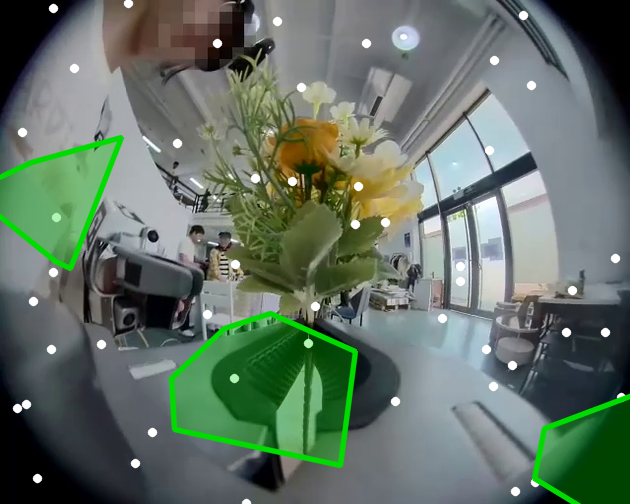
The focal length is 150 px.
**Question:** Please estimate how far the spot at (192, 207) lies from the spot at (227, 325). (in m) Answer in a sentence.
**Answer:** They're about 6.22 m apart.

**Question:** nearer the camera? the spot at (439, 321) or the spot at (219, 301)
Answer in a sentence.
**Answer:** It looks like the spot at (219, 301) is nearer.

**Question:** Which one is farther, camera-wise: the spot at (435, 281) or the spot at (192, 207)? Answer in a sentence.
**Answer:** That would be the spot at (192, 207).

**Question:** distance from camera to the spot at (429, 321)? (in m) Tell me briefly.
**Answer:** About 2.25 m.

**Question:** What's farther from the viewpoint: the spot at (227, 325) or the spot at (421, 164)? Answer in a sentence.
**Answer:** It would be the spot at (421, 164).

